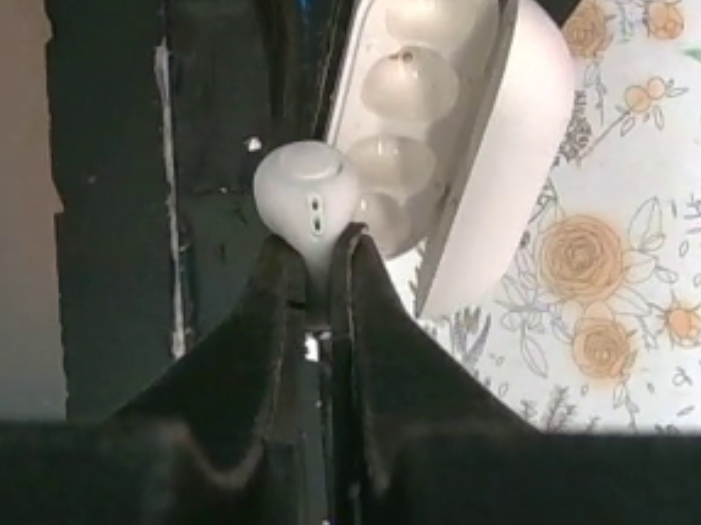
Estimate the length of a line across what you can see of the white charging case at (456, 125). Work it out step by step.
Real span ≈ 3.9 cm
Endpoints: (336, 100), (558, 147)
Span in pixels = sqrt((558 - 336)^2 + (147 - 100)^2) = 227 px
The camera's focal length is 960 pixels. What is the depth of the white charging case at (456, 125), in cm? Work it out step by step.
Depth = focal length * real span / span in pixels = 960 * 3.9 / 227 = 16.5 cm
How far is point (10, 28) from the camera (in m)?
0.45
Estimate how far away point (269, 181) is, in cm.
14.0
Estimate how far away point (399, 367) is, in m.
0.09
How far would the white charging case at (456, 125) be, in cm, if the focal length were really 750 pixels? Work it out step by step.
Depth = focal length * real span / span in pixels = 750 * 3.9 / 227 = 12.9 cm
